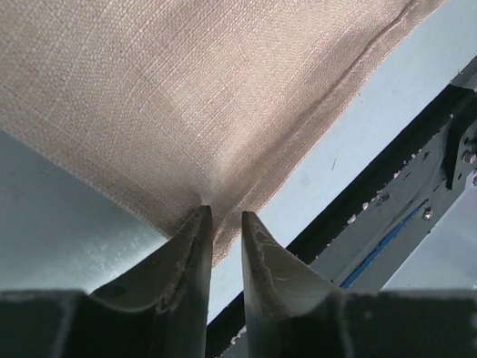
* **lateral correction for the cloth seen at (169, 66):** Left
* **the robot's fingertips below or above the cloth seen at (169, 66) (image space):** Below
